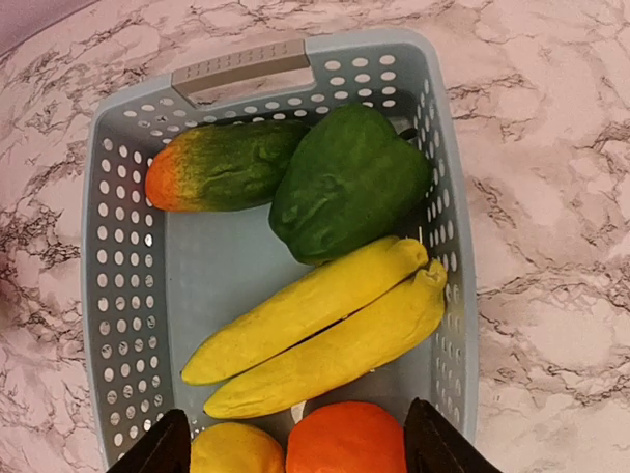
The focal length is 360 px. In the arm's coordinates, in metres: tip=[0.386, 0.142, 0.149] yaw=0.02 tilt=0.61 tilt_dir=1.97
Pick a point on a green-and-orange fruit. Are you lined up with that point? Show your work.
Green-and-orange fruit: pixel (226, 166)
Spot straight below the gripper: (338, 357)
Error right in the image ≈ -0.060 m
Error up in the image ≈ 0.110 m
Image right, in the arm's axes = (cos(yaw), sin(yaw)) = (cos(0.02), sin(0.02)) = (1.000, 0.020)
Image up, in the arm's axes = (-sin(yaw), cos(yaw)) = (-0.020, 1.000)
Move = error right × image right + error up × image up = -0.060 × (1.000, 0.020) + 0.110 × (-0.020, 1.000) = (-0.062, 0.109) m
New position = tip + move = (0.386, 0.142) + (-0.062, 0.109) = (0.324, 0.251) m
Distance to move = √((-0.062)² + 0.109²) = 0.125 m
Lined up (within 0.02 m)? 0.125 ≥ 0.02, so no
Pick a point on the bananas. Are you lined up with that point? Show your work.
Bananas: pixel (319, 327)
Spot straight below the gripper: (338, 357)
Error right in the image ≈ -0.012 m
Error up in the image ≈ 0.016 m
Image right, in the arm's axes = (cos(yaw), sin(yaw)) = (cos(0.02), sin(0.02)) = (1.000, 0.020)
Image up, in the arm's axes = (-sin(yaw), cos(yaw)) = (-0.020, 1.000)
Move = error right × image right + error up × image up = -0.012 × (1.000, 0.020) + 0.016 × (-0.020, 1.000) = (-0.012, 0.016) m
New position = tip + move = (0.386, 0.142) + (-0.012, 0.016) = (0.374, 0.158) m
Distance to move = √((-0.012)² + 0.016²) = 0.02000 m
Lined up (within 0.02 m)? 0.02000 ≥ 0.02, so no
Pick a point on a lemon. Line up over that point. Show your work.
Lemon: pixel (236, 464)
Spot straight below the gripper: (338, 357)
Error right in the image ≈ -0.053 m
Error up in the image ≈ -0.062 m
Image right, in the arm's axes = (cos(yaw), sin(yaw)) = (cos(0.02), sin(0.02)) = (1.000, 0.020)
Image up, in the arm's axes = (-sin(yaw), cos(yaw)) = (-0.020, 1.000)
Move = error right × image right + error up × image up = -0.053 × (1.000, 0.020) + (-0.062) × (-0.020, 1.000) = (-0.052, -0.063) m
New position = tip + move = (0.386, 0.142) + (-0.052, -0.063) = (0.334, 0.079) m
Distance to move = √((-0.052)² + (-0.063)²) = 0.082 m
Lined up before the move (within 0.02 m)? 0.082 ≥ 0.02, so no
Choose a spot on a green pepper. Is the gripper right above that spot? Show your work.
Green pepper: pixel (350, 192)
Spot straight below the gripper: (338, 357)
Error right in the image ≈ 0.012 m
Error up in the image ≈ 0.085 m
Image right, in the arm's axes = (cos(yaw), sin(yaw)) = (cos(0.02), sin(0.02)) = (1.000, 0.020)
Image up, in the arm's axes = (-sin(yaw), cos(yaw)) = (-0.020, 1.000)
Move = error right × image right + error up × image up = 0.012 × (1.000, 0.020) + 0.085 × (-0.020, 1.000) = (0.010, 0.085) m
New position = tip + move = (0.386, 0.142) + (0.010, 0.085) = (0.396, 0.227) m
Distance to move = √(0.010² + 0.085²) = 0.086 m
Lined up (within 0.02 m)? 0.086 ≥ 0.02, so no
